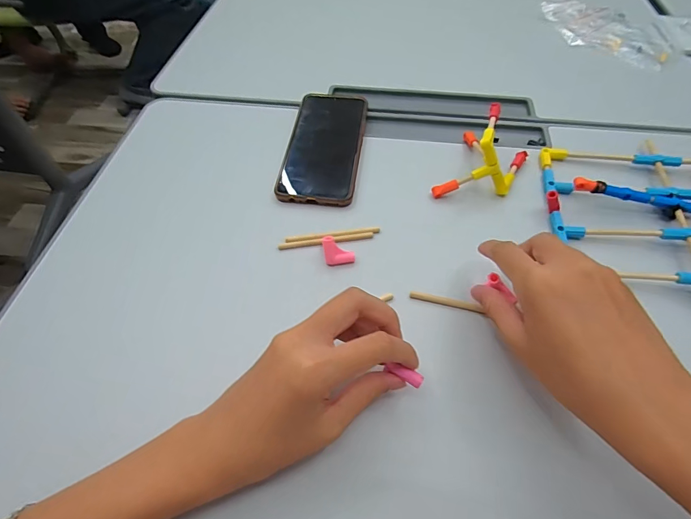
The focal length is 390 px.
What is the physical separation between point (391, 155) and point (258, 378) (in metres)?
0.284

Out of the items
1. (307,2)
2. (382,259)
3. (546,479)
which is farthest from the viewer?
(307,2)

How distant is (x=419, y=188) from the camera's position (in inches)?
15.19

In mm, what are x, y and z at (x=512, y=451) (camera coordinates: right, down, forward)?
(114, 130, 264)

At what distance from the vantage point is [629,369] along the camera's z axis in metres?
0.189

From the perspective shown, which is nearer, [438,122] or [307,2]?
[438,122]

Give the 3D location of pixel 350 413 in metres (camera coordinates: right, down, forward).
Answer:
(0.003, 0.091, 0.229)

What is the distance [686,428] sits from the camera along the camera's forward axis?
0.584ft

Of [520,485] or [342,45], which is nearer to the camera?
[520,485]

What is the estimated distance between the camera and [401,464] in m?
0.265

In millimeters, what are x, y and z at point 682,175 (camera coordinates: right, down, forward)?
(346, -86, 398)

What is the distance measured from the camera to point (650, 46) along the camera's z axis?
0.527 meters

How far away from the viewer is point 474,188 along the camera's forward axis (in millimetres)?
385

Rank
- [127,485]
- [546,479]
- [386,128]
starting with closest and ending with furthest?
[127,485] → [546,479] → [386,128]

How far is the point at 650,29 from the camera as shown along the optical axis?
1.831 ft

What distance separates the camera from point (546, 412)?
0.873ft

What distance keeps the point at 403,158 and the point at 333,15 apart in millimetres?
358

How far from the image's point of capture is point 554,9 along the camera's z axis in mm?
582

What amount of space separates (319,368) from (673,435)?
167mm

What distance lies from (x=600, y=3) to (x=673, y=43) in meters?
0.125

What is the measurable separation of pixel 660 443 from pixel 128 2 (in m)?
1.723

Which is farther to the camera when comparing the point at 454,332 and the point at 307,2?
the point at 307,2

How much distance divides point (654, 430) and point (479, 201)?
9.36 inches
